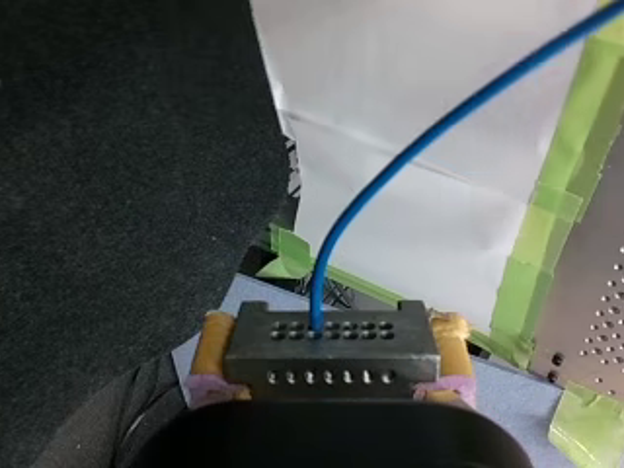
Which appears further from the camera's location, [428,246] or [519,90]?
[428,246]

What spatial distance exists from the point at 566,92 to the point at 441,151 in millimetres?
125

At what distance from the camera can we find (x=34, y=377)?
486 millimetres

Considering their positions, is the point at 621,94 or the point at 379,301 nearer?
the point at 621,94

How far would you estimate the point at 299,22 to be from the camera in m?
0.549

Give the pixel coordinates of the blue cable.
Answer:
(318, 287)

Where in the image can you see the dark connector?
(330,342)

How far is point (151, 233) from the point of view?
531mm

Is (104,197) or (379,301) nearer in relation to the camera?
(104,197)

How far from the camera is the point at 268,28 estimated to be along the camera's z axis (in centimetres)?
57.8

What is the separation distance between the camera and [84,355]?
0.518 m

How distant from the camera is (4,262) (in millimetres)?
452

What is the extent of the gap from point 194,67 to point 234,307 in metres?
0.358

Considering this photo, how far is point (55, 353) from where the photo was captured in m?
0.494

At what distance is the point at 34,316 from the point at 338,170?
327mm

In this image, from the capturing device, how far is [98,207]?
0.495 m

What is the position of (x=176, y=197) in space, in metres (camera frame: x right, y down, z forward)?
(-0.127, -0.034, 0.556)

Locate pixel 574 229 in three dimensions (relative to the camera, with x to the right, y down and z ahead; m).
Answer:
(0.221, -0.004, 0.491)

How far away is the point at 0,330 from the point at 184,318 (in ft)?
0.507
